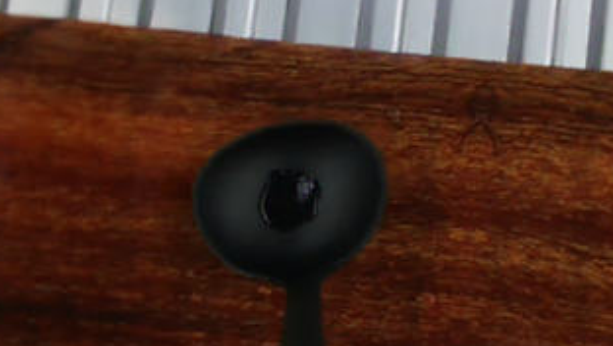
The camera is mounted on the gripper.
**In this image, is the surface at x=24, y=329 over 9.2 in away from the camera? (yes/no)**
yes

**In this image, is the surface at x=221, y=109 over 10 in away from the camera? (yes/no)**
yes

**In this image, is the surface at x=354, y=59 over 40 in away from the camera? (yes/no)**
no

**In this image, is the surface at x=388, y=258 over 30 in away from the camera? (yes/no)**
no

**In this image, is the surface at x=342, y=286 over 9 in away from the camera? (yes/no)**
yes

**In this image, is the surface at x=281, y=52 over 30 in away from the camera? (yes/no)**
no

